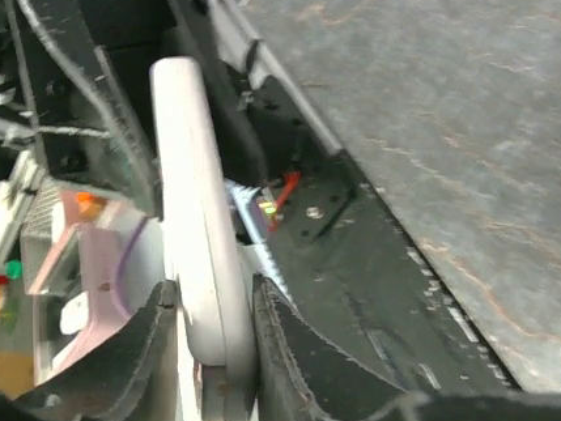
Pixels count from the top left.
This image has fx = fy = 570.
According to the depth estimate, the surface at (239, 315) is 5.0 inches from the camera.
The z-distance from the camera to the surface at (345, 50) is 20.2 inches.
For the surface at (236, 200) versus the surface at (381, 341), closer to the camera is the surface at (381, 341).
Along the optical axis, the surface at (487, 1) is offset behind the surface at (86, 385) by 12.9 inches.
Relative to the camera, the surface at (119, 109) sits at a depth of 7.5 inches.
